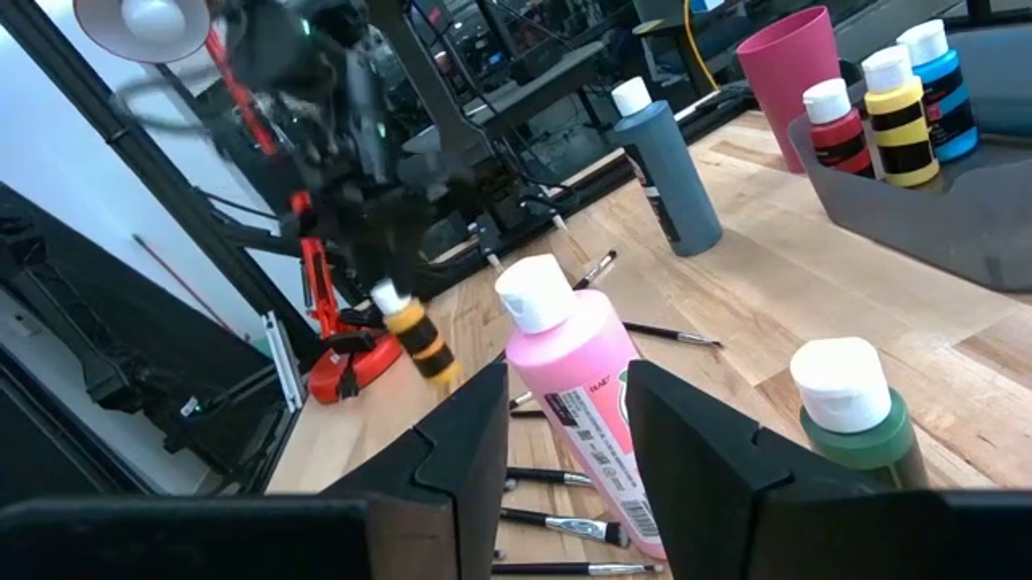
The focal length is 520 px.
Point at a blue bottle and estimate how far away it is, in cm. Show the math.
Pixel: (932, 57)
Endpoints: (924, 96), (964, 82)
Span in pixels = √((964 - 924)² + (96 - 82)²) = 42 px
Actual span ≈ 2.9 cm
Depth = focal length × actual span / span in pixels = 520 × 2.9 / 42 = 35.9 cm
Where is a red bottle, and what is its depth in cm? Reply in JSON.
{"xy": [836, 126], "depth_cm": 38.0}
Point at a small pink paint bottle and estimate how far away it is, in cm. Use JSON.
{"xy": [571, 352], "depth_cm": 20.1}
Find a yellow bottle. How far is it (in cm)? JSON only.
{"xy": [894, 95], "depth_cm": 37.0}
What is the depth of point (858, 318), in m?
0.322
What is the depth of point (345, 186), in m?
0.403
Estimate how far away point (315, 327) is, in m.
0.768
